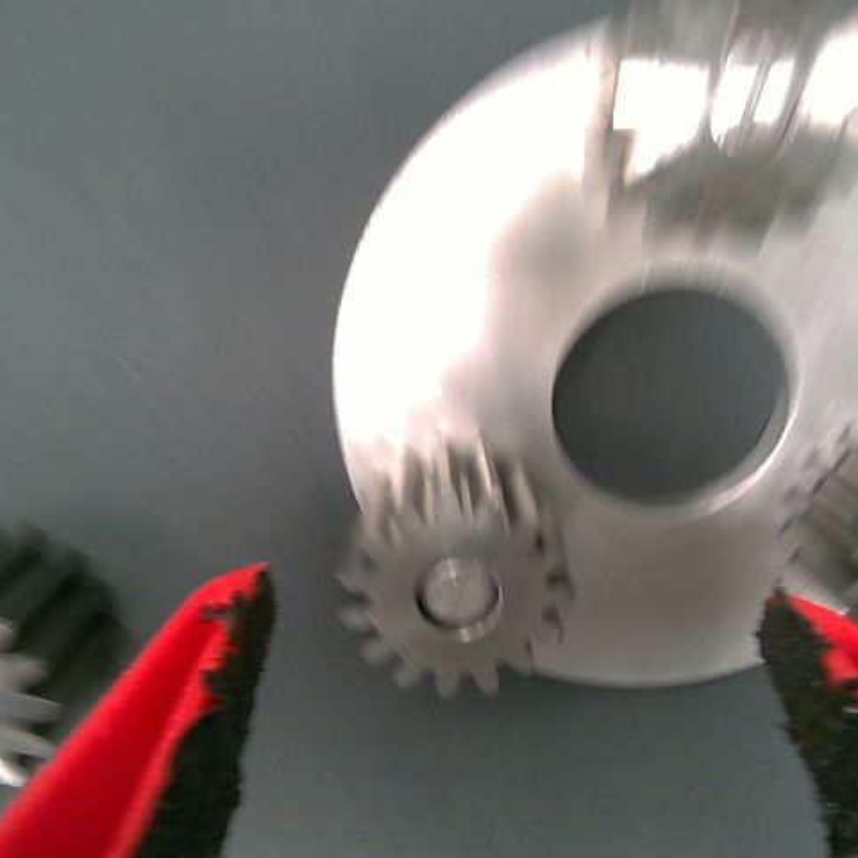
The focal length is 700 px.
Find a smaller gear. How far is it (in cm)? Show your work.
Location: (454, 572)
Edge pixels: (397, 658), (529, 485)
Size in pixels = sqrt((529 - 397)^2 + (658 - 485)^2) = 218 px
True size: about 3.9 cm
Distance = focal length * true size / size in pixels = 700 * 3.9 / 218 = 12.5 cm
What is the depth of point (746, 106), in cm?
10.4
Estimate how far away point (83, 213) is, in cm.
13.6
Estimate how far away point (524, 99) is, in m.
0.127
